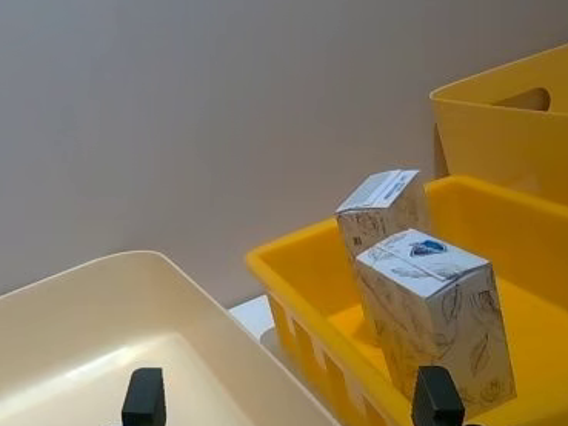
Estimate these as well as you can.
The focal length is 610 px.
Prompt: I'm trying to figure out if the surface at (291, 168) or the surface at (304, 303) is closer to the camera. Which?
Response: surface at (304, 303)

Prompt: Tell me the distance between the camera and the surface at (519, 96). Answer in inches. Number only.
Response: 22.4

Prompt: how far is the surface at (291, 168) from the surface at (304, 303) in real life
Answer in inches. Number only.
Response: 7.4

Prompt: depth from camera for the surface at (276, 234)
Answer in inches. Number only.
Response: 20.2

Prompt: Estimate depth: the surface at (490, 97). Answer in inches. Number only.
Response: 21.9

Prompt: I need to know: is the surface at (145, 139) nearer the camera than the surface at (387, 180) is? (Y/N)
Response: N

